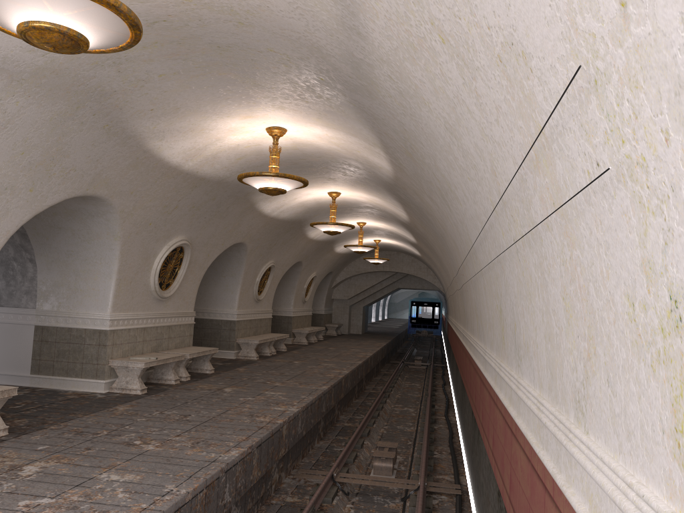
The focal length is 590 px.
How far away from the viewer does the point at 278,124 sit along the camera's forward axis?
8.21m

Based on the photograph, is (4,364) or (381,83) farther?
(4,364)

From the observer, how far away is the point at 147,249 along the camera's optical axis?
32.8ft

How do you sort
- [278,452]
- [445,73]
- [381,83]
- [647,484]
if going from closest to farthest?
[647,484]
[445,73]
[381,83]
[278,452]

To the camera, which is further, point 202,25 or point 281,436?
point 281,436

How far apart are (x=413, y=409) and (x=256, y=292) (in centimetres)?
530

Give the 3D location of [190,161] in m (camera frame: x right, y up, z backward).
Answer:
(-2.28, 1.43, -8.93)

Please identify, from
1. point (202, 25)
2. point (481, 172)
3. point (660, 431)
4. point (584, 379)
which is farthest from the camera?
point (202, 25)

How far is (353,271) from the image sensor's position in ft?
90.3

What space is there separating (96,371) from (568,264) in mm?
8801

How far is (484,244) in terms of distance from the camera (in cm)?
459

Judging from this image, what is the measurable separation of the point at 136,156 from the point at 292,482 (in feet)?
16.6

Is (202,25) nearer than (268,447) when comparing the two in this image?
Yes

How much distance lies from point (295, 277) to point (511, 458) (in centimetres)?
1734

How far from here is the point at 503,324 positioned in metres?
4.22

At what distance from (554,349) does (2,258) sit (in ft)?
31.5

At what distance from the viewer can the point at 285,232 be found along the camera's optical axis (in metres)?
15.9

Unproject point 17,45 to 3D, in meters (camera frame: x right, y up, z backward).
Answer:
(-2.78, 1.81, -5.09)

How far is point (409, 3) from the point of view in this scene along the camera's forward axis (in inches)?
110

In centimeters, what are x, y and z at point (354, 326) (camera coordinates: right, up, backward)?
(62, -351, -2979)

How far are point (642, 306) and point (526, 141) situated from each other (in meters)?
1.00

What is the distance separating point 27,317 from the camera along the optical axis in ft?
31.3

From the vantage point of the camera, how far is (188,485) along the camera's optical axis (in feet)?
16.5
